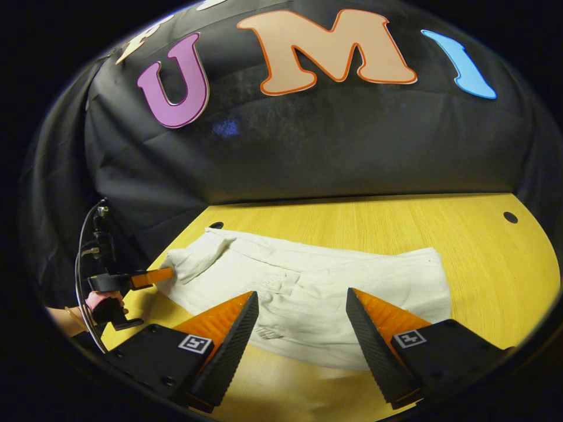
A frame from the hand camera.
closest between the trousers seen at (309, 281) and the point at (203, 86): the trousers seen at (309, 281)
